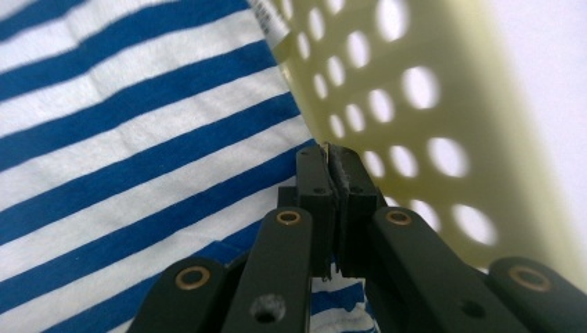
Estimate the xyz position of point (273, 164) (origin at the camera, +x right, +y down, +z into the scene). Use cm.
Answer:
(-0.7, -0.1, 9.8)

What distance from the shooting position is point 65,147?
0.083m

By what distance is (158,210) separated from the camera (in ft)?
0.284

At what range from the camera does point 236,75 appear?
93 millimetres

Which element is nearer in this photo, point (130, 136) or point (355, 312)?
point (130, 136)

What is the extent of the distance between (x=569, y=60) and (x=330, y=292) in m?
0.161

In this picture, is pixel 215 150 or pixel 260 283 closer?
pixel 260 283

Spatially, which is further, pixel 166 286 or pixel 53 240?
pixel 53 240

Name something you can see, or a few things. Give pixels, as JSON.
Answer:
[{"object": "basket", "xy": [428, 139]}]

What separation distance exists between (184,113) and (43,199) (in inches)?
1.74

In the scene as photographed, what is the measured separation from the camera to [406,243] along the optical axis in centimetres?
6.3

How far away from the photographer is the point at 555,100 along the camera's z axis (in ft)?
0.476

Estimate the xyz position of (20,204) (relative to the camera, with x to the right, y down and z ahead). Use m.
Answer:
(-0.073, 0.010, 0.080)

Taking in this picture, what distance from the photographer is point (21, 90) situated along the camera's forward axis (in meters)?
0.081

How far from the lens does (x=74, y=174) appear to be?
83 millimetres

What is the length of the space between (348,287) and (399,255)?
0.163 ft

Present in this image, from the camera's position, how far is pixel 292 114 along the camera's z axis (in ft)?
0.334

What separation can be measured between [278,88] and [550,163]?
139mm
